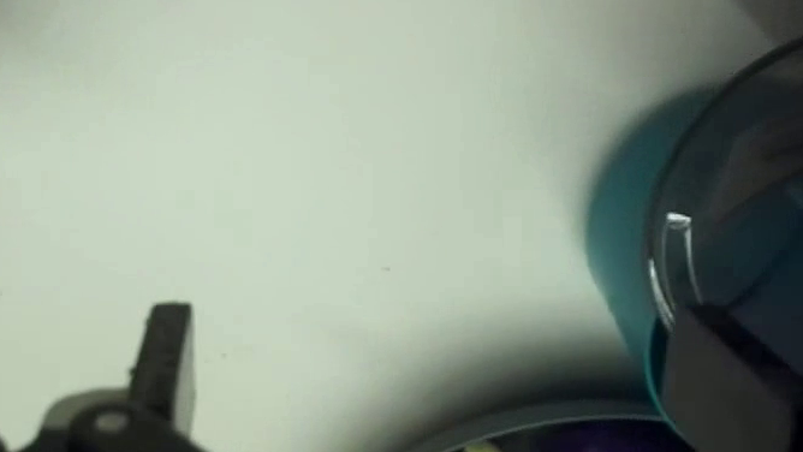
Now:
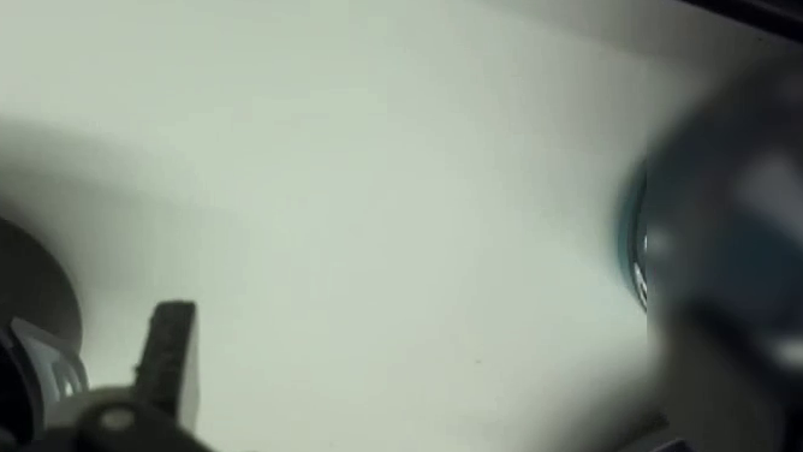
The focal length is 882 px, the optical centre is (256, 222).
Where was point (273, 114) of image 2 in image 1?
out of view
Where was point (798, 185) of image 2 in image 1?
out of view
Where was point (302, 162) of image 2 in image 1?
out of view
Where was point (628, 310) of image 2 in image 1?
[564, 268]
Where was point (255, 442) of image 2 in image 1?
[96, 273]
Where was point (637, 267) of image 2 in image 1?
[600, 223]
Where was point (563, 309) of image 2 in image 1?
[499, 242]
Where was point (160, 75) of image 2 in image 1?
out of view
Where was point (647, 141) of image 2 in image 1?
[674, 84]
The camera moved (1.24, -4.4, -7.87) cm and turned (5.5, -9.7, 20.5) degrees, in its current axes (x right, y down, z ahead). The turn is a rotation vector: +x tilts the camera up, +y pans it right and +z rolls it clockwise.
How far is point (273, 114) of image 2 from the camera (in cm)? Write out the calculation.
Match in image 1: out of view, so can't triangulate
Estimated depth ~ 36.9 cm
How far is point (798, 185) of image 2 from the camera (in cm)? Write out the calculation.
Match in image 1: out of view, so can't triangulate
Estimated depth ~ 28.0 cm
